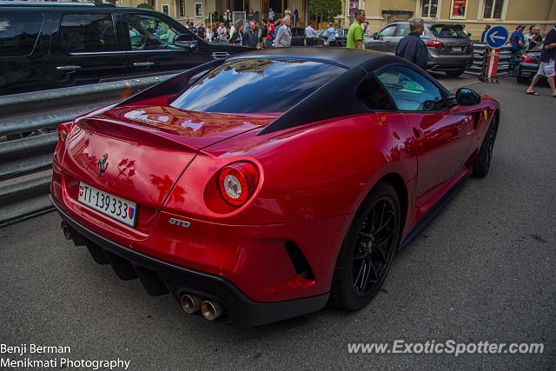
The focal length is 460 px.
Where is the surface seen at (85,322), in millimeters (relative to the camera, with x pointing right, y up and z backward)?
(-1056, -753, -2531)

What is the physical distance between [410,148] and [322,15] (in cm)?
3879

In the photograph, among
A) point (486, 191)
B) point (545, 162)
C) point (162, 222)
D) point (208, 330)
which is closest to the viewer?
point (162, 222)

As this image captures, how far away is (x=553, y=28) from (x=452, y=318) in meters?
10.8

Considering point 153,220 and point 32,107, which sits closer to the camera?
point 153,220

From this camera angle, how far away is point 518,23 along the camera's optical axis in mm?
30422

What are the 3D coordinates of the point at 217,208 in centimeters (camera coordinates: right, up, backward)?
(-26, -10, -198)

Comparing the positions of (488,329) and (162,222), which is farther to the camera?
(488,329)

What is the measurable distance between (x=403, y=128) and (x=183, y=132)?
1.38 m

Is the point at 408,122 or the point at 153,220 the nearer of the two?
the point at 153,220

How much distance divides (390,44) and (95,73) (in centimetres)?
1143

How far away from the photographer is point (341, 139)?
2357 millimetres

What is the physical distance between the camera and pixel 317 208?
2.13 m

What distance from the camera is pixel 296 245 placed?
210cm

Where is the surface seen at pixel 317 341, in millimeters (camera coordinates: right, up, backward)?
(205, -813, -2396)

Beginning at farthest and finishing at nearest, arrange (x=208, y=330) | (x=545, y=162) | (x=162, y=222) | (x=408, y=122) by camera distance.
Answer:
(x=545, y=162)
(x=408, y=122)
(x=208, y=330)
(x=162, y=222)

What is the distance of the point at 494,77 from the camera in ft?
47.5

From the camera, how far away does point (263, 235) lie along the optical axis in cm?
198

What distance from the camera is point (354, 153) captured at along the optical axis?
7.75 ft

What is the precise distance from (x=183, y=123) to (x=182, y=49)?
5.22 m

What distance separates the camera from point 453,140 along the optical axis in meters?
3.62

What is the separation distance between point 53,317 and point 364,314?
5.75 feet

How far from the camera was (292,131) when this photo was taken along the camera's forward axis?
89.0 inches
